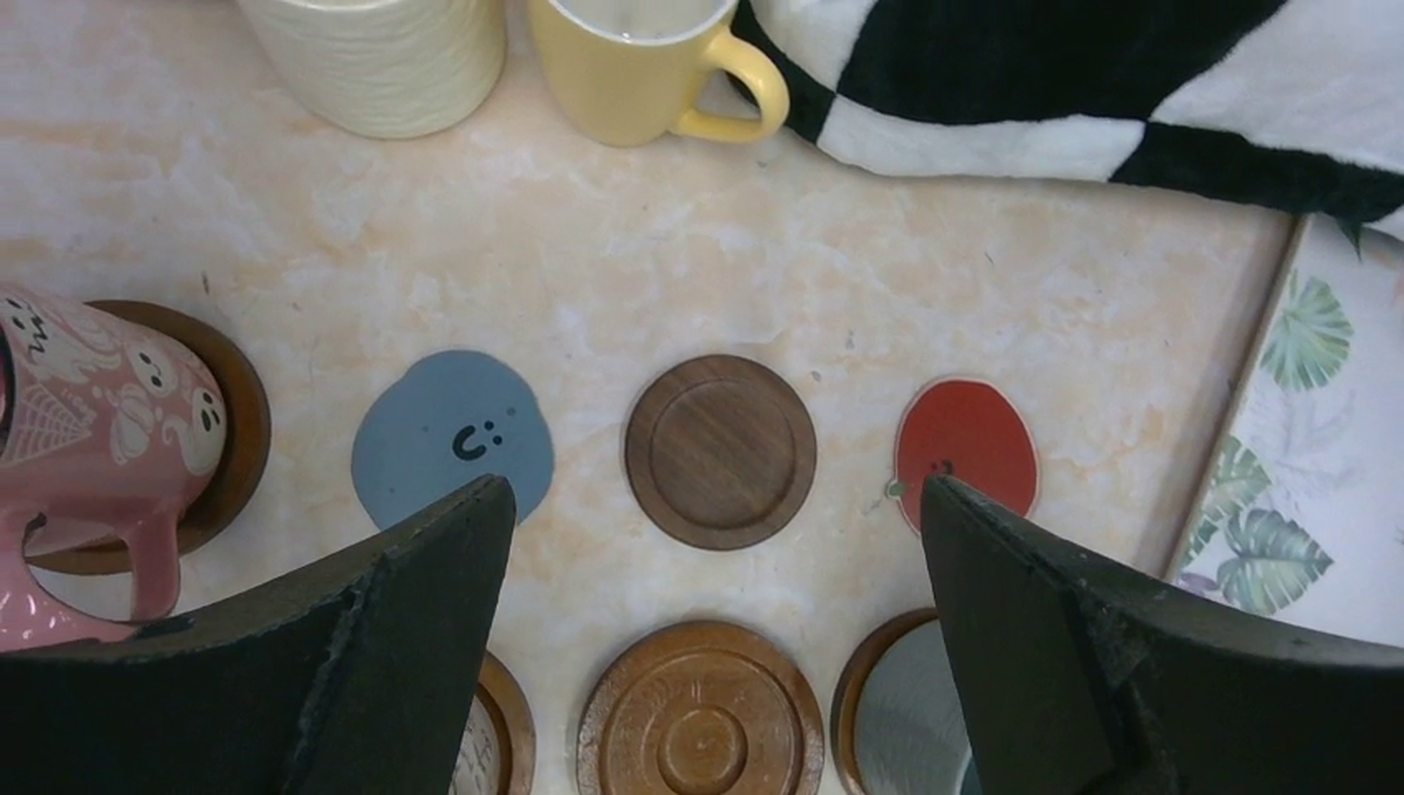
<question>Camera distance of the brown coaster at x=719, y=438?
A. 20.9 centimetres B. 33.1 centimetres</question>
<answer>B</answer>
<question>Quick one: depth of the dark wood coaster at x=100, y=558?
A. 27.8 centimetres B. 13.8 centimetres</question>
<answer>A</answer>
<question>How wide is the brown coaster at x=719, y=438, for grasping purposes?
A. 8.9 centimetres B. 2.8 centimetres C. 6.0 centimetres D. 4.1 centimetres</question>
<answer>A</answer>
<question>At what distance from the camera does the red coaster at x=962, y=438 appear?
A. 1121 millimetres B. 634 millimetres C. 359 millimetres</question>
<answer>C</answer>
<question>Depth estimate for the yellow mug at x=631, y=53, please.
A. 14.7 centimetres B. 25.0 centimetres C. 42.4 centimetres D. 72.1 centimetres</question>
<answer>B</answer>
